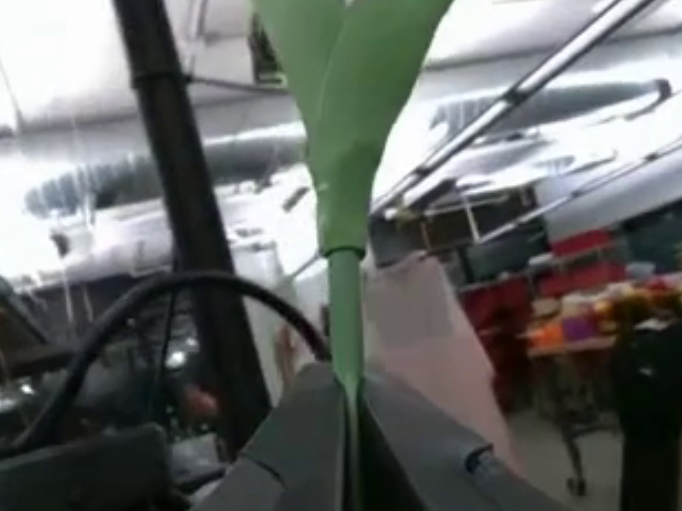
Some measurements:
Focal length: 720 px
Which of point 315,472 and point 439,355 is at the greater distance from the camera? Point 439,355
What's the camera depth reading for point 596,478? 16.7 ft
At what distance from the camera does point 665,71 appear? 18.0 ft
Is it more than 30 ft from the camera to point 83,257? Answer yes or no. No
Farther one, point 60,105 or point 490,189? Point 490,189
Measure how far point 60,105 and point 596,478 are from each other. 14.0 ft
